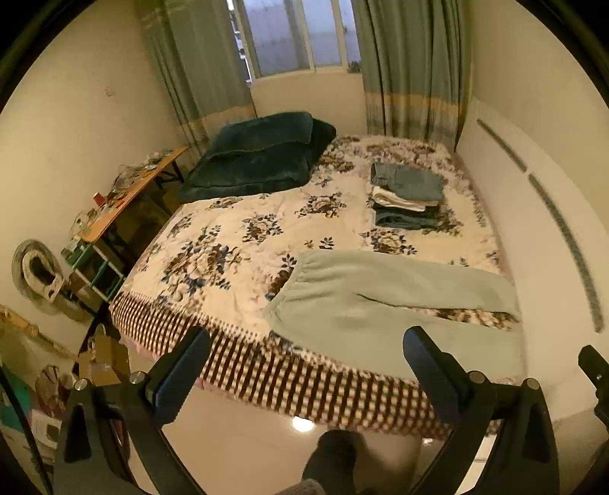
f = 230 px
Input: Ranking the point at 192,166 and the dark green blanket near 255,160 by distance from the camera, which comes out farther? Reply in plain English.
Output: Between the dark green blanket near 255,160 and the point at 192,166, the one that lies farther from the camera is the point at 192,166.
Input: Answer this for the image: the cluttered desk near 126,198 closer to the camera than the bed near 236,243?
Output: no
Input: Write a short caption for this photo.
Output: Laundry day on a flowery bedspread.
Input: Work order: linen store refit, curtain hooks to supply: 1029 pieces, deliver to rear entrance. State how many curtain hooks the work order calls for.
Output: 1029 pieces
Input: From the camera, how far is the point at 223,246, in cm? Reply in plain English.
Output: In this image, the depth of the point at 223,246 is roughly 107.8 cm.
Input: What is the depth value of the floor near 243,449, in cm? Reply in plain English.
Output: From the viewpoint of this photo, the floor near 243,449 is 85.5 cm away.
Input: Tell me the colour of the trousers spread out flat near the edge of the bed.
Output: The trousers are a pale sage green.
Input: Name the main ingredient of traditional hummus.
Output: Chickpeas
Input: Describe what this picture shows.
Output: A bedroom is seen from above a gripper's dark jaws, with clothes laid and stacked on a floral-covered bed, a folded dark blanket near the curtained window, and a cluttered desk on the left.
